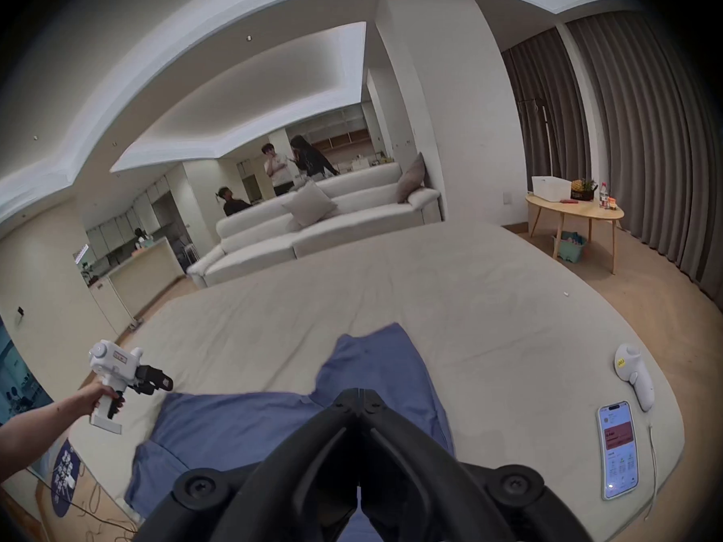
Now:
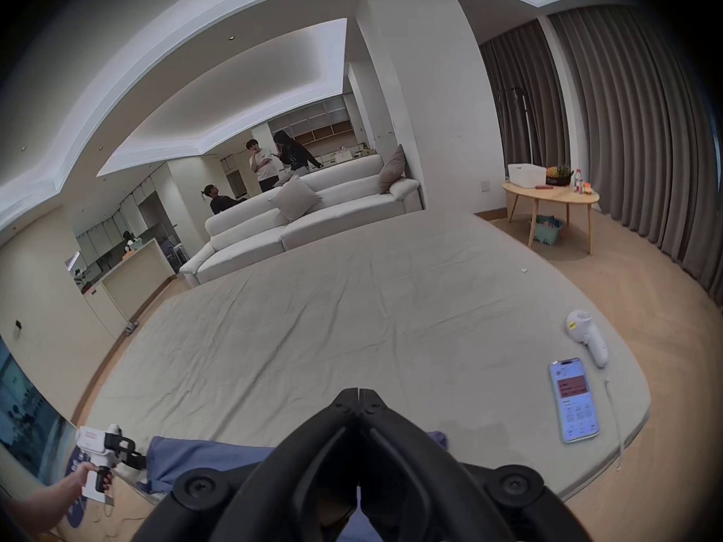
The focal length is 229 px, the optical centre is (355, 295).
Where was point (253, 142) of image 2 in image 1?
[269, 146]
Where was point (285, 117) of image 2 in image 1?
[303, 124]
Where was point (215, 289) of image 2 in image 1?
[218, 295]
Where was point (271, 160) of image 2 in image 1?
[287, 165]
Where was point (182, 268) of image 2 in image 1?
[190, 269]
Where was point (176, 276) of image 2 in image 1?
[185, 276]
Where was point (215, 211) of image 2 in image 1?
[227, 213]
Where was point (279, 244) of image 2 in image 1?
[290, 251]
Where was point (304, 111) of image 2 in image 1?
[322, 118]
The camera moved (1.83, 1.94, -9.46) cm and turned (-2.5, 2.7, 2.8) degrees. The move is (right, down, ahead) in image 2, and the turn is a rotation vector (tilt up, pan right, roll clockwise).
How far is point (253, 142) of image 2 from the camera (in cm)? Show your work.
Match in image 1: (269, 146)
Lens distortion: too large to triangulate
Estimated depth ≈ 333.8 cm
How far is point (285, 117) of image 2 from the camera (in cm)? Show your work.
Match in image 1: (303, 124)
Lens distortion: too large to triangulate
Estimated depth ≈ 432.7 cm
